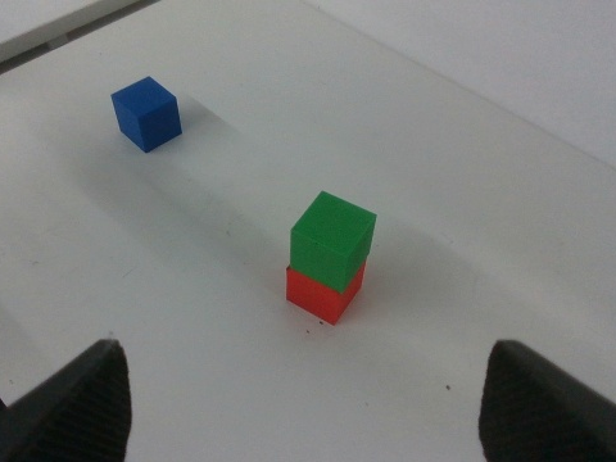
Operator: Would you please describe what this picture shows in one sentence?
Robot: A green cube sits on top of a red cube on a pale surface, with a blue cube farther away and two dark gripper fingers at the lower edges.
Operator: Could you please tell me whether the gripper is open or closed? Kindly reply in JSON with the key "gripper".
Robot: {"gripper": "open"}
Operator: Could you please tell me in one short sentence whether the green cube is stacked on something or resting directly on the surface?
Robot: The green cube is stacked on another cube.
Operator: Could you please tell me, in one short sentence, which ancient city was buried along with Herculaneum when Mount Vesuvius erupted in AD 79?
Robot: Pompeii was buried along with Herculaneum.
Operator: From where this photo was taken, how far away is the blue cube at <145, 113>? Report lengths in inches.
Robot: 23.3 inches
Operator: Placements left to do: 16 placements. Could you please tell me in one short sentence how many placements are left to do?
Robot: There are 16 placements left to do.
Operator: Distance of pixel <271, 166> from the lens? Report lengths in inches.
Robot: 24.8 inches
